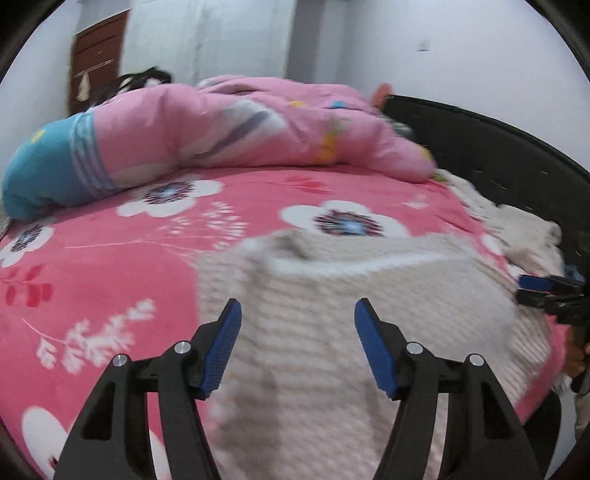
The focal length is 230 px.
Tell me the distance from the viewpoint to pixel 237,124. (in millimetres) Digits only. 527
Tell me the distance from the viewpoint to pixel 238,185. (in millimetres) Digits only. 521
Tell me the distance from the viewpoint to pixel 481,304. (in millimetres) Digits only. 206
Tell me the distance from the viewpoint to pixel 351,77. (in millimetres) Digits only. 1784
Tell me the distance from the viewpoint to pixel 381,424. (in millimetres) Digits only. 124
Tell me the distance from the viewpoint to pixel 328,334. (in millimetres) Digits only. 181
